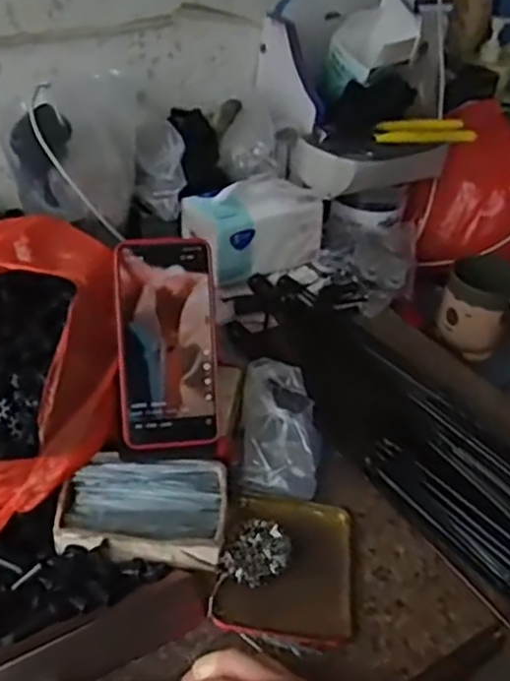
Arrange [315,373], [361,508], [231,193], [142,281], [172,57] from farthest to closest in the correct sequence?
1. [172,57]
2. [231,193]
3. [315,373]
4. [361,508]
5. [142,281]

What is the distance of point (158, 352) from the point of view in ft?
1.797

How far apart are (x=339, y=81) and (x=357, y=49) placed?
0.053 meters

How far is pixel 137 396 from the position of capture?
54.6cm

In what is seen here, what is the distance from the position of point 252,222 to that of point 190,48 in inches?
10.44

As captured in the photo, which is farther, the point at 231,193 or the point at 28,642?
the point at 231,193

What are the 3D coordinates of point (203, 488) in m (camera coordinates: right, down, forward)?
(-0.044, 0.126, 0.586)

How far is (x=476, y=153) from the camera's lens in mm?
919

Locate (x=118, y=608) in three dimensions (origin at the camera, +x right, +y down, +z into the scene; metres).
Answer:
(-0.097, 0.190, 0.487)

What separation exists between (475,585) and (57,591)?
31.9cm

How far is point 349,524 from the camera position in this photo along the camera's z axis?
583mm

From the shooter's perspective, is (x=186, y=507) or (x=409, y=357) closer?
(x=186, y=507)

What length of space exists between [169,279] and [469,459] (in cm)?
30.7

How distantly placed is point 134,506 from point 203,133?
0.549m

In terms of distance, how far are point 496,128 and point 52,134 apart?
0.550 metres

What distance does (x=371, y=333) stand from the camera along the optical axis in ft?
2.565

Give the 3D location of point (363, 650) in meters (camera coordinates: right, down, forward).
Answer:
(0.077, 0.221, 0.497)

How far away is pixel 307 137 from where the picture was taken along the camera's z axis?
870 mm

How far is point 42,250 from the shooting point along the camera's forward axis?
563 mm

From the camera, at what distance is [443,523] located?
586mm

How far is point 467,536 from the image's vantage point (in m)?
0.575

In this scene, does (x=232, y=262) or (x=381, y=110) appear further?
(x=381, y=110)

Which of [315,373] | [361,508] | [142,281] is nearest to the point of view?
[142,281]
